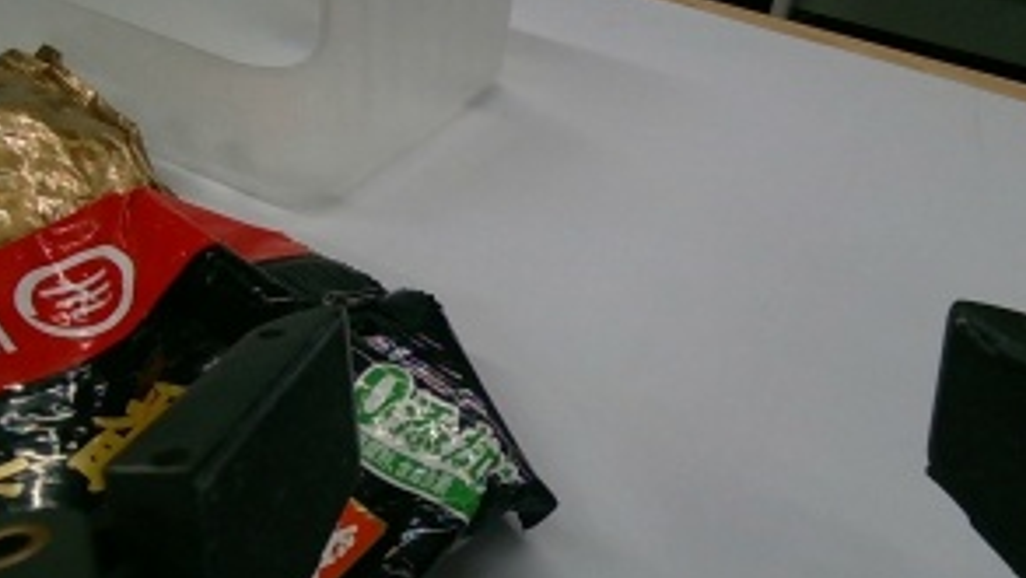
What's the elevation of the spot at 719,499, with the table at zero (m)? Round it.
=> 0.00
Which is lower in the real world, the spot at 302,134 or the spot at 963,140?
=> spot at 963,140
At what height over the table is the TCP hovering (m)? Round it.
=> 0.08
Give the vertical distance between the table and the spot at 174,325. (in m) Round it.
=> 0.03
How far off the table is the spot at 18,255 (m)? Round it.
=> 0.03
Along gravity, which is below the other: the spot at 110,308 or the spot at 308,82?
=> spot at 110,308
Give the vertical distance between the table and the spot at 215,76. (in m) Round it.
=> 0.05
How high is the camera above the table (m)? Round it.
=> 0.15
